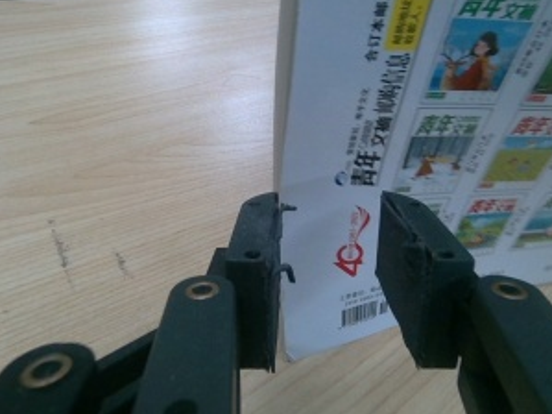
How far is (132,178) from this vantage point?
21.3 centimetres

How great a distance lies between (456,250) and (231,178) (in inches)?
6.40

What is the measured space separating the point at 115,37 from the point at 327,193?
272mm

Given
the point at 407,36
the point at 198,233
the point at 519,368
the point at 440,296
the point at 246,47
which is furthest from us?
the point at 246,47

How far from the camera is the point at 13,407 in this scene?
5.0cm

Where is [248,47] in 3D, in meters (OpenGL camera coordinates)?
(-0.024, 0.136, -0.340)

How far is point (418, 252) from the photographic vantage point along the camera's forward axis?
79 mm

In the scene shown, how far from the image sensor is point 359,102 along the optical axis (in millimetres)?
113

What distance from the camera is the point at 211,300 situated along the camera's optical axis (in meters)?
0.066

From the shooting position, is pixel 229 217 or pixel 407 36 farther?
pixel 229 217

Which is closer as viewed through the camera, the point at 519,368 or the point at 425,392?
the point at 519,368

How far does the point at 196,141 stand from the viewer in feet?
0.794

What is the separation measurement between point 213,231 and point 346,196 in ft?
0.280

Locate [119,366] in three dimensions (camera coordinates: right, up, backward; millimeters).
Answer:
(-25, -25, -64)

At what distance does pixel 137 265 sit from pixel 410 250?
13.1 centimetres

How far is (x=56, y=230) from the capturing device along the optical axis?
0.604 feet

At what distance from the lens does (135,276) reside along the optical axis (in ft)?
0.570
